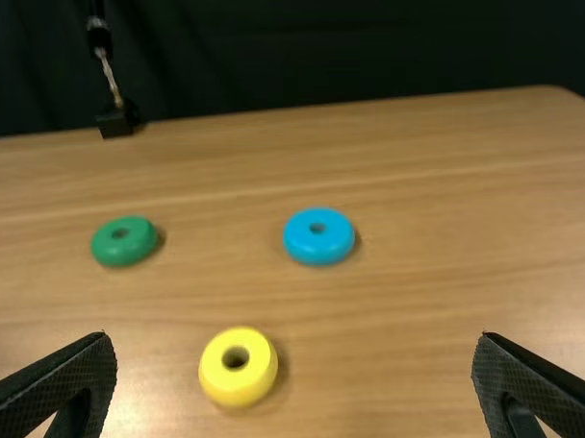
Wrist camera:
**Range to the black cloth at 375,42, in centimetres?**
Approximately 64.4 centimetres.

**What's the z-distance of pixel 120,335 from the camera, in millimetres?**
Approximately 275 millimetres.

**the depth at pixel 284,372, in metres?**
Approximately 0.244 metres.

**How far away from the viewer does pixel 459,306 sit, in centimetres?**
Approximately 27.4 centimetres.

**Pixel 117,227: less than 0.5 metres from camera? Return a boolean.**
True

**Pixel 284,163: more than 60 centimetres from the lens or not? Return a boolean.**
False

